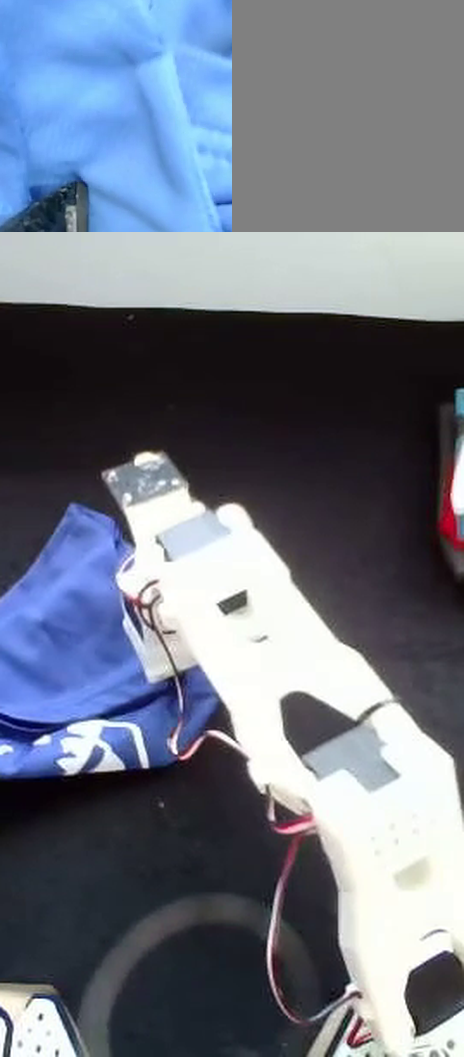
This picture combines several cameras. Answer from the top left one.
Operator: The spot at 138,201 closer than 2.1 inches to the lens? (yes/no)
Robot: No.
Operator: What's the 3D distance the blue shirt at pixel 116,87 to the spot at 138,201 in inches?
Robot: 1.2 inches.
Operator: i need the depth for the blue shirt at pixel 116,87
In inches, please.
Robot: 4.6 inches.
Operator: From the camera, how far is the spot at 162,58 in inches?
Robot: 4.4 inches.
